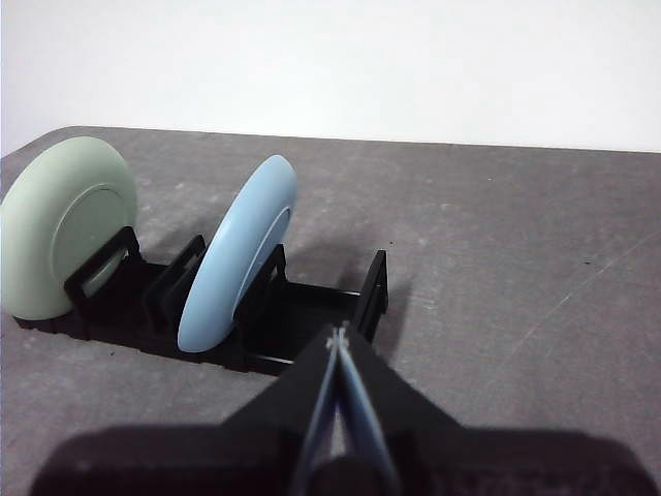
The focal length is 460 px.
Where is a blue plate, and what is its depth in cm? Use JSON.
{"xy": [253, 226], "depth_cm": 35.4}
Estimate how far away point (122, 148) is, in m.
0.887
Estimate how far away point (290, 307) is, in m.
0.507
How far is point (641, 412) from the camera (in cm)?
38.1
